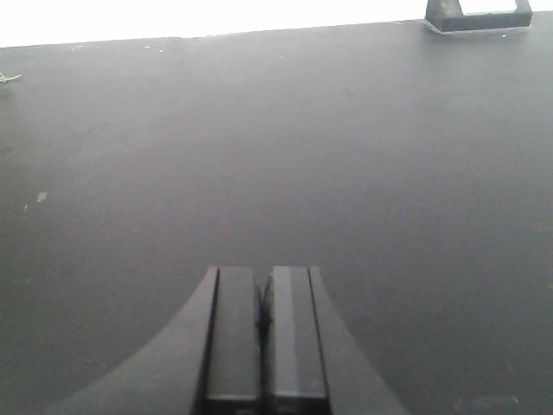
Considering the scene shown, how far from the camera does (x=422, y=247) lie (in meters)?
0.30

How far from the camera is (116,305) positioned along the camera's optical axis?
0.28 metres

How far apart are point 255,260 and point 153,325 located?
0.08 m

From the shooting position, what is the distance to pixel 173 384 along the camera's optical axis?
6.9cm

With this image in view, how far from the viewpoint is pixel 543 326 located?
24.4 cm

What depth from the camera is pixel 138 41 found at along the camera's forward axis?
0.84 meters

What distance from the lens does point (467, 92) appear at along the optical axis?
51.6 centimetres

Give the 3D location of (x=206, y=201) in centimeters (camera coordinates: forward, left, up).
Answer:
(37.1, 5.3, -1.2)

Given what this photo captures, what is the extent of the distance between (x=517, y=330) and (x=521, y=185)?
160mm

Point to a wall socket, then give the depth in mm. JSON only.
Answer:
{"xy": [480, 16], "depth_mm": 707}

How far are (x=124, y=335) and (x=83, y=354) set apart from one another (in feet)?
0.08

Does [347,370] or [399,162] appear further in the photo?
[399,162]

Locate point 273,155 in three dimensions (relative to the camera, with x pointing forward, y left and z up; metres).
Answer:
(0.429, -0.007, 0.034)

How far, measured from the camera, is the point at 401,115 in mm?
478

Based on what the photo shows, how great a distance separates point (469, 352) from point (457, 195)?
153 mm

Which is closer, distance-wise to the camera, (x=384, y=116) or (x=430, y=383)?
(x=430, y=383)

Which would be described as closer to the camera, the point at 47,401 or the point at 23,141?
the point at 47,401

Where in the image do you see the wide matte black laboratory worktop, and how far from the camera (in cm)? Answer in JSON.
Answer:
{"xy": [276, 156], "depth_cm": 42.8}

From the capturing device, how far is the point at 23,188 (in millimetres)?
408
